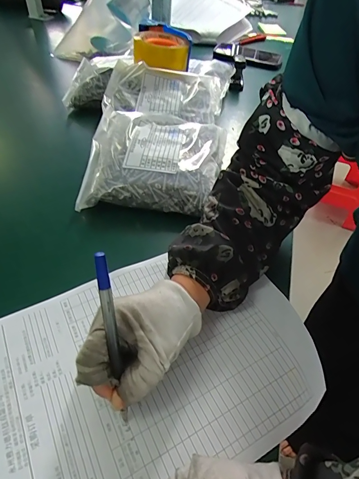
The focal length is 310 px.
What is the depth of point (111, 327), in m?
0.215
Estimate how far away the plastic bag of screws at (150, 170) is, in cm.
41.7
